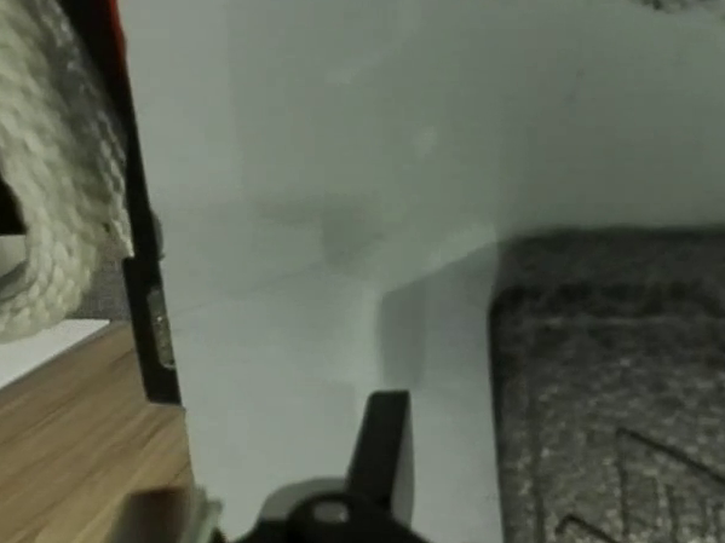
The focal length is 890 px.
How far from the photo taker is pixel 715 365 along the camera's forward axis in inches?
4.90

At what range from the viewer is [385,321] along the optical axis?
0.564 ft

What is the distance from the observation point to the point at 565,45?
0.479ft

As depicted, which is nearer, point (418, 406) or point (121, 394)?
point (418, 406)

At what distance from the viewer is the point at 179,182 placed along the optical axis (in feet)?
0.58

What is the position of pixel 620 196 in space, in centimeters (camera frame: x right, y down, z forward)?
(4.4, -1.3, 15.0)

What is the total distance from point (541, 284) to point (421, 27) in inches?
1.98

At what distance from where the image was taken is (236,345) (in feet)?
0.60

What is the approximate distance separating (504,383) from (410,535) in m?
0.04

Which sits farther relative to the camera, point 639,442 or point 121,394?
point 121,394

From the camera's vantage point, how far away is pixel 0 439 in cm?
94.8

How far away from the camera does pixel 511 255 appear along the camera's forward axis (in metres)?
0.15

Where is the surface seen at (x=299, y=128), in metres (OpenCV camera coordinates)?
(-0.011, -0.026, 0.165)

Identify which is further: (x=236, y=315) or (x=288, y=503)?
(x=236, y=315)

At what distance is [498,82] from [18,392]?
1022 millimetres

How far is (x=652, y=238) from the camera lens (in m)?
0.14

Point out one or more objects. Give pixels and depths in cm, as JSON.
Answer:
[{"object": "worktop", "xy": [304, 125], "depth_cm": 16.5}, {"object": "dark grey eraser", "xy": [667, 402], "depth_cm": 12.9}]

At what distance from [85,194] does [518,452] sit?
122mm
